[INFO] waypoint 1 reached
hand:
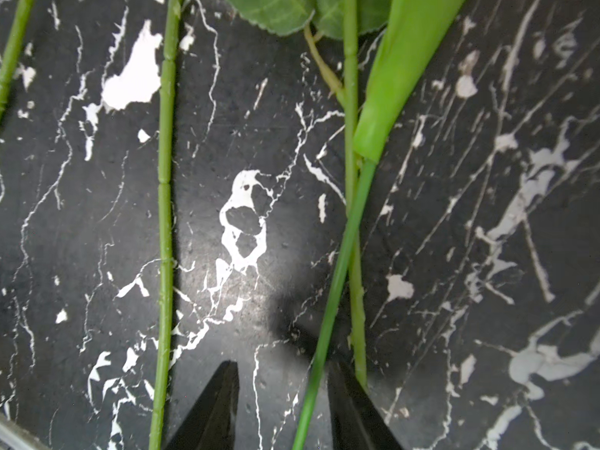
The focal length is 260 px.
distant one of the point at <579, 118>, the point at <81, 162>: point at <81, 162>
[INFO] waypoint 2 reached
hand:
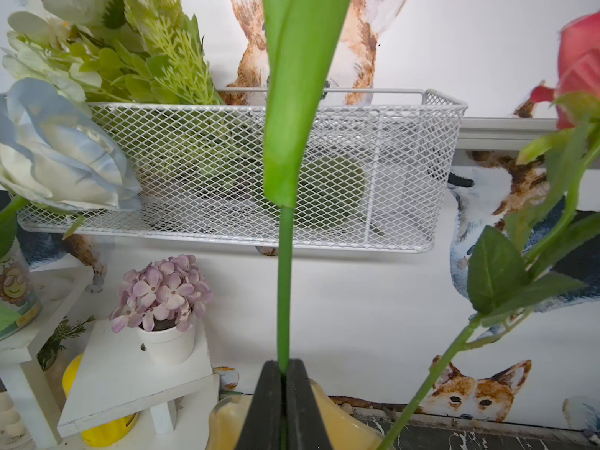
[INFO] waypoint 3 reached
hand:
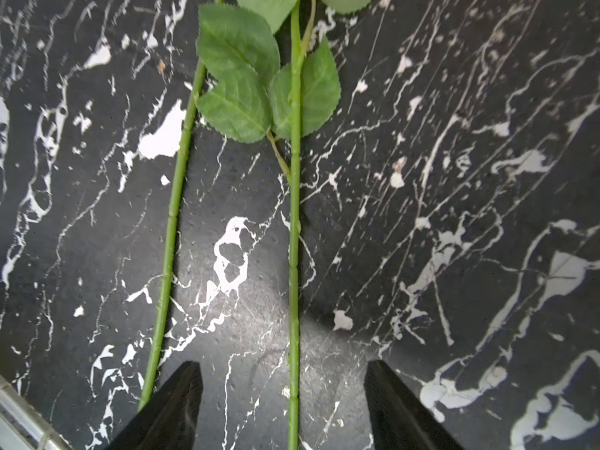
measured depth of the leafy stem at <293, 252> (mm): 140
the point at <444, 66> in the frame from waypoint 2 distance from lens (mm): 299
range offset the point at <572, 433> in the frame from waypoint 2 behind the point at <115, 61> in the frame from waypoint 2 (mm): 278
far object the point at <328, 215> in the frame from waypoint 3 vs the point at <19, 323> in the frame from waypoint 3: point at <19, 323> in the frame from waypoint 3
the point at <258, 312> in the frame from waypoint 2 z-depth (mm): 424
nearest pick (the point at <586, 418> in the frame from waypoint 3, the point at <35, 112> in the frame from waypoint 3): point at <586, 418> in the frame from waypoint 3
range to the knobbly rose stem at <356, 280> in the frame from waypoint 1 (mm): 108
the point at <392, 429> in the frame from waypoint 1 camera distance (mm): 115
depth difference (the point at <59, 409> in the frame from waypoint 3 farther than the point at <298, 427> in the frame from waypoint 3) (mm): 34
